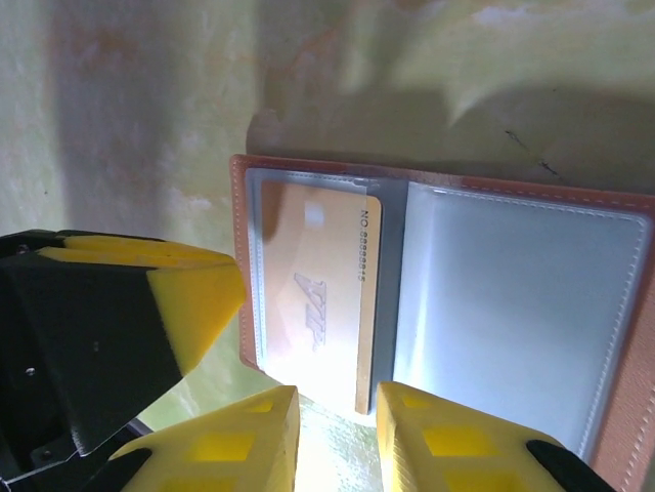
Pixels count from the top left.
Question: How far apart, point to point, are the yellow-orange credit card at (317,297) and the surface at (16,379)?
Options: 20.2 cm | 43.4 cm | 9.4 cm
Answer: 9.4 cm

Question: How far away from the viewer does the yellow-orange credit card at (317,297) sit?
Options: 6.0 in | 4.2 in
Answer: 6.0 in

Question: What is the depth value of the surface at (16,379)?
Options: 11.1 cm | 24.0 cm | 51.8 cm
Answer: 11.1 cm

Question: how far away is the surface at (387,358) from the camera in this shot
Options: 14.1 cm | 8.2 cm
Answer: 14.1 cm

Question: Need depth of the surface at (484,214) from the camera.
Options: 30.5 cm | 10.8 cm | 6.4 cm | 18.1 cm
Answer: 10.8 cm

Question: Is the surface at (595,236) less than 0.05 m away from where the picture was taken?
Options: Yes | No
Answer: No

